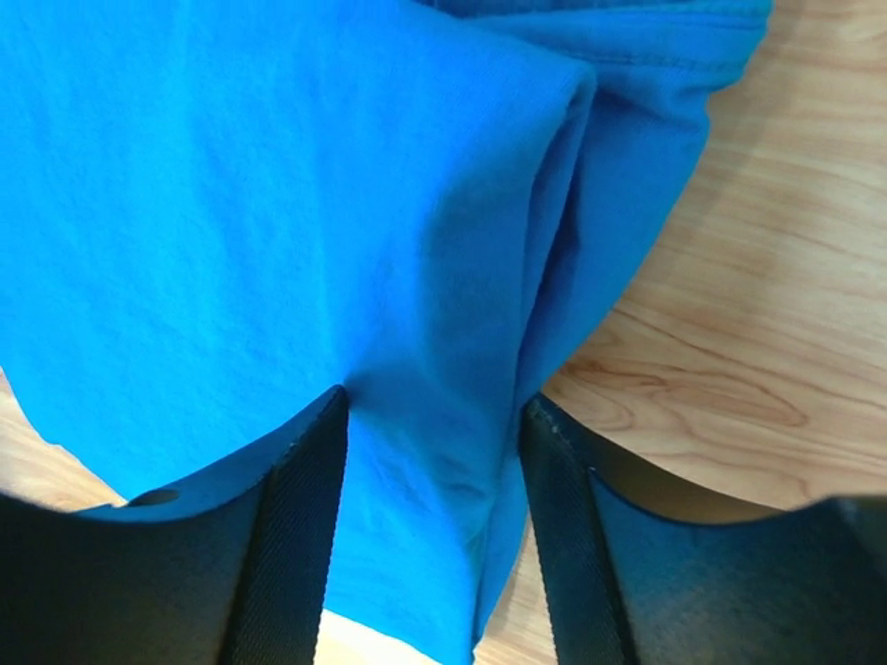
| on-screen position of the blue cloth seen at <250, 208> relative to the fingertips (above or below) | above |
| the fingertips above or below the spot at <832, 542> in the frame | above |
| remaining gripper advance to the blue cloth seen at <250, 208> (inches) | 1.4 |
